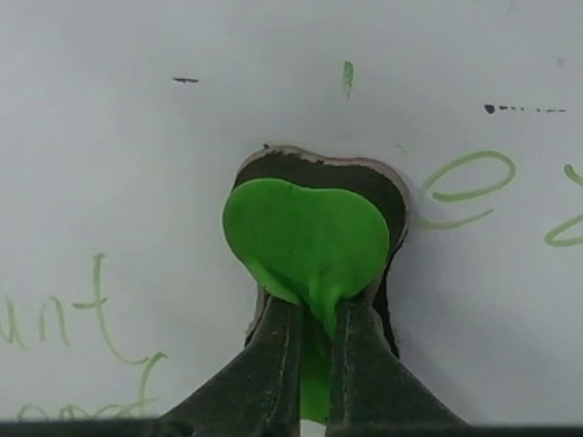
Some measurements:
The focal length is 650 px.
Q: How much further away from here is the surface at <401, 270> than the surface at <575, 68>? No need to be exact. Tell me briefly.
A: I'd say 4cm.
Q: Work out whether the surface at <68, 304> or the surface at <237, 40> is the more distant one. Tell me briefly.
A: That would be the surface at <68, 304>.
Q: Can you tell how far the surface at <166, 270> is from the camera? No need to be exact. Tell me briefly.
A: Around 18cm.
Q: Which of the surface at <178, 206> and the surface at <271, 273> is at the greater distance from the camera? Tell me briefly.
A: The surface at <178, 206> is the more distant one.
